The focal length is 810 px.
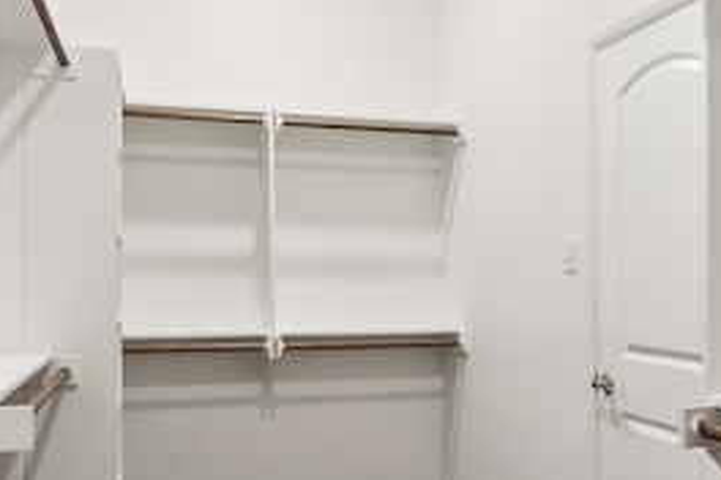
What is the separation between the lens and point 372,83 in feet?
12.7

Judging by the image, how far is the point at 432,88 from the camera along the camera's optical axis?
3.96 m

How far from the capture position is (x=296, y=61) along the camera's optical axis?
381cm

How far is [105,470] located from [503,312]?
1583mm

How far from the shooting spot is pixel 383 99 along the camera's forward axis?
388cm

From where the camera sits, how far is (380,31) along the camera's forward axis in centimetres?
390

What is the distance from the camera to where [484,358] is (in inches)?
133

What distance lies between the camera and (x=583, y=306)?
2.58 m

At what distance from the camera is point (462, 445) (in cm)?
359

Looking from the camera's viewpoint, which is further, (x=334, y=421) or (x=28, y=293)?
(x=334, y=421)

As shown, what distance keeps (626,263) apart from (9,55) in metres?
2.01

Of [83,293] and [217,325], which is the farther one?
[217,325]

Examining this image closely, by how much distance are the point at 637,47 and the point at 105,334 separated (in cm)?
187

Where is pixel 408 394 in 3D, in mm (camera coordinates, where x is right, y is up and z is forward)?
(238, -743, 3819)

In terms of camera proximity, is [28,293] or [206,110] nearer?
[28,293]

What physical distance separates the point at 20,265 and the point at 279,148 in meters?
1.42

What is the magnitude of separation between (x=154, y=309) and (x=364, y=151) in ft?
3.92

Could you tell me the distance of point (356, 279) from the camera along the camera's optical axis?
150 inches

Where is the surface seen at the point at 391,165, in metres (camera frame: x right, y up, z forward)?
(0.16, 0.35, 3.86)

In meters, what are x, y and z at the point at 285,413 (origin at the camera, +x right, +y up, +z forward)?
(-0.33, -0.80, 3.69)

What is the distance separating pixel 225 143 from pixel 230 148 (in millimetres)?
34
